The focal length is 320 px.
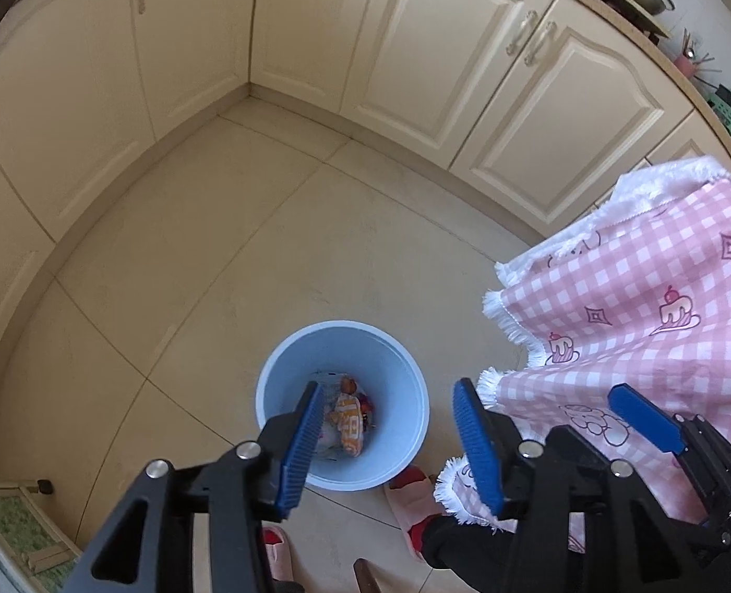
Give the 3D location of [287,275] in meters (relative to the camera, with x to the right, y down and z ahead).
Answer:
(-0.192, -0.051, 0.771)

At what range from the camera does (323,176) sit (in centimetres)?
92.5

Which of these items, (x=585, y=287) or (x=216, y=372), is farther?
(x=216, y=372)

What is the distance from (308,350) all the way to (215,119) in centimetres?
97.0

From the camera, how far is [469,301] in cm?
86.0

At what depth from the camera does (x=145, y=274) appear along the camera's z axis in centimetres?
68.2

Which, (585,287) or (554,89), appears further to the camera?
(554,89)

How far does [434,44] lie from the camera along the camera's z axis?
0.614 metres

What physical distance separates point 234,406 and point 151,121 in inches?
32.71

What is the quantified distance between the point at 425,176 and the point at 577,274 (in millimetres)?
839

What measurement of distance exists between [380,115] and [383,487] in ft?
3.340

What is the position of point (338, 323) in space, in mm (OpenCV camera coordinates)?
(-40, 40, 474)

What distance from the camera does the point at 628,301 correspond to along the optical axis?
21.3 cm

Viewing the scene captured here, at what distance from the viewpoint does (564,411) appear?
0.850ft

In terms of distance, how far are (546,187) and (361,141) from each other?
0.621 m

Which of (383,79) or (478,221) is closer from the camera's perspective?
(383,79)

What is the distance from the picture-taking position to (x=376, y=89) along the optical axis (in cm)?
81.3

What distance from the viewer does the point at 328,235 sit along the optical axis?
84.4 cm

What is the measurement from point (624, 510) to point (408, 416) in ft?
1.530

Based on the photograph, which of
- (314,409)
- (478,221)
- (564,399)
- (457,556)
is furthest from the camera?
(478,221)

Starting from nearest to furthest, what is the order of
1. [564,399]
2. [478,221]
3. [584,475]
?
[584,475] → [564,399] → [478,221]

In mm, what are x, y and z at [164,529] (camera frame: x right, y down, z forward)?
(-46, 51, 47)

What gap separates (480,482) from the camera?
7.4 centimetres
